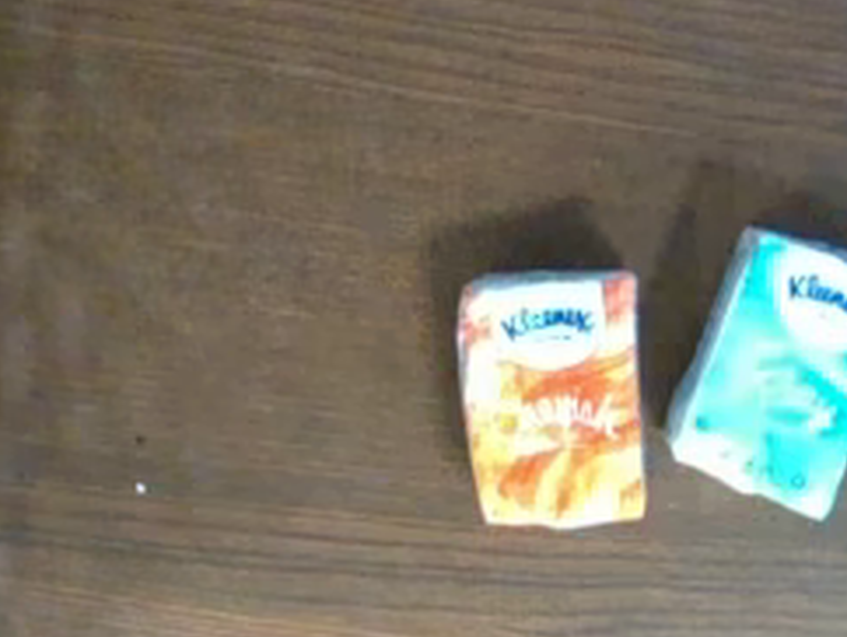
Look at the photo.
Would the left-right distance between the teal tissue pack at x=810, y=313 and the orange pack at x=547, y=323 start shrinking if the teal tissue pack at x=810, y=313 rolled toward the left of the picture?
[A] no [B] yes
B
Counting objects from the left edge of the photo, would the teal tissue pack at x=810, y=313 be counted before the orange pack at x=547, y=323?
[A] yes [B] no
B
